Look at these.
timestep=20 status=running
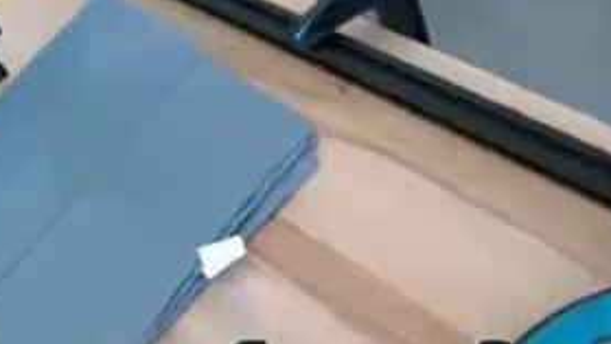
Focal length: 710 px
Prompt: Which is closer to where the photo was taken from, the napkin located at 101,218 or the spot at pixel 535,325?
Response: It's the spot at pixel 535,325.

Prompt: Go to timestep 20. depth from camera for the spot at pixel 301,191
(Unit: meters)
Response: 0.430 metres, roughly.

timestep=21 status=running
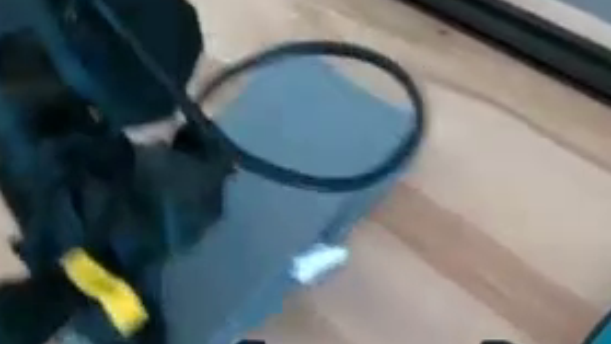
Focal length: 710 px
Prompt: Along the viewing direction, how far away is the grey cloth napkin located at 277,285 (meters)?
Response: The camera is 0.392 metres from the grey cloth napkin located at 277,285.

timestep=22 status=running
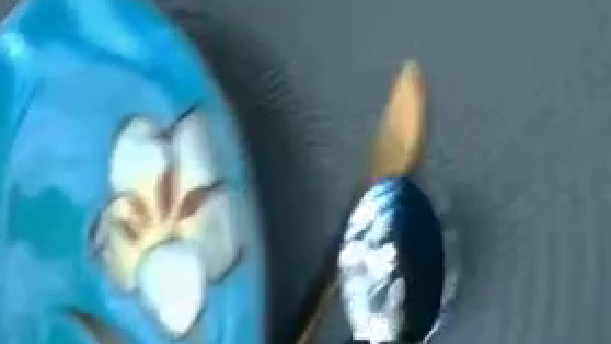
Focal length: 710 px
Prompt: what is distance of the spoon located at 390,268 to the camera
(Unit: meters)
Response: The spoon located at 390,268 sits about 0.170 metres away.

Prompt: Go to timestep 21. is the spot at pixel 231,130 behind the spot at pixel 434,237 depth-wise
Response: Yes

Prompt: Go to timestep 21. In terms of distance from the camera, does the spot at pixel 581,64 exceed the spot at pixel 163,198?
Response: Yes

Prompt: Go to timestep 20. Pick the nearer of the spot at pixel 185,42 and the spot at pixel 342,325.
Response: The spot at pixel 342,325 is the nearer one.

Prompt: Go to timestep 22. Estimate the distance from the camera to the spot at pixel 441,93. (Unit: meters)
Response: I'd say 0.186 metres.

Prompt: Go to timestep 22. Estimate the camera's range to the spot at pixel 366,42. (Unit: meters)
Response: Roughly 0.201 metres.

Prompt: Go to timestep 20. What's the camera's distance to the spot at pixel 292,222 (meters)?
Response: Approximately 0.421 metres.

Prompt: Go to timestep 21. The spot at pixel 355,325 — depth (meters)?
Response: 0.373 metres from the camera.

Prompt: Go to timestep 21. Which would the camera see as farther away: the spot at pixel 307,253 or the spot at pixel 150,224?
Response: The spot at pixel 307,253 is further.

